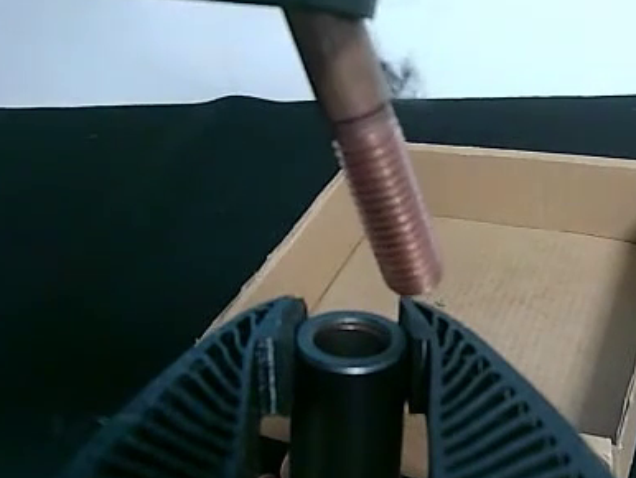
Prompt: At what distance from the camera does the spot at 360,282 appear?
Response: approximately 0.357 metres

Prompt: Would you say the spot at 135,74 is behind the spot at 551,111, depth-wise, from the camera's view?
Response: yes

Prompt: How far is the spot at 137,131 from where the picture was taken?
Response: approximately 0.558 metres

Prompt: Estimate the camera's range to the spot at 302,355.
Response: approximately 0.120 metres

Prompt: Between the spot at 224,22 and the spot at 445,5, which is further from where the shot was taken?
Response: the spot at 224,22

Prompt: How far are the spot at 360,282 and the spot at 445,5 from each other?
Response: approximately 0.195 metres

